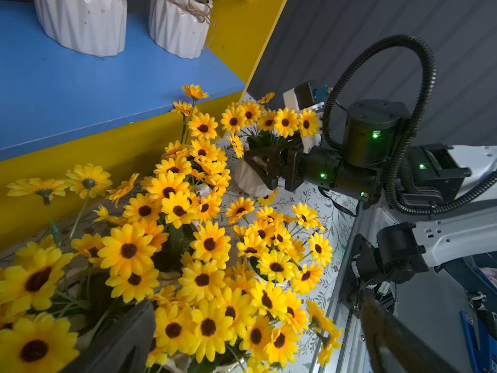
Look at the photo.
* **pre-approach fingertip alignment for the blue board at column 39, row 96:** left: 0.216 metres, up: 0.070 metres
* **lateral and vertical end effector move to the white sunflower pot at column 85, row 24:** left: 0.199 metres, up: 0.137 metres
